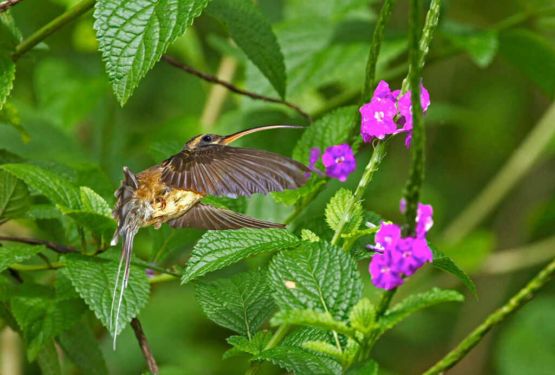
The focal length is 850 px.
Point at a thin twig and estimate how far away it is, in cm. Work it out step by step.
Pixel: (232, 86)
Edge pixels: (162, 59), (312, 120)
Span in the image = sqrt((312 - 162)**2 + (120 - 59)**2) = 162 px
Physical span ~ 7.8 cm
Depth = focal length * physical span / span in the image = 850 * 7.8 / 162 = 40.9 cm
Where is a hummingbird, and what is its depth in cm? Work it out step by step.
Pixel: (197, 183)
Edge pixels: (111, 239), (303, 128)
Span in the image = sqrt((303 - 111)**2 + (239 - 128)**2) = 222 px
Physical span ~ 9.0 cm
Depth = focal length * physical span / span in the image = 850 * 9.0 / 222 = 34.5 cm
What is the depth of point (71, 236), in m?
0.393
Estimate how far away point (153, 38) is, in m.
0.320
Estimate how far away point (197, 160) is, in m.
0.346
